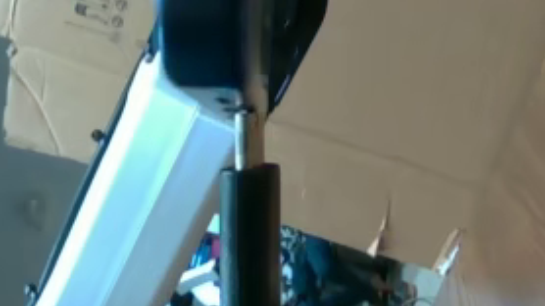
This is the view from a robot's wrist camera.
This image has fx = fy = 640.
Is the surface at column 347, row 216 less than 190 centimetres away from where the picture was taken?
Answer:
yes
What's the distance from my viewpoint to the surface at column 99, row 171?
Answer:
27.4 centimetres
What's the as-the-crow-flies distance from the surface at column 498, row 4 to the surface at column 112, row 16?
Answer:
48.9 centimetres
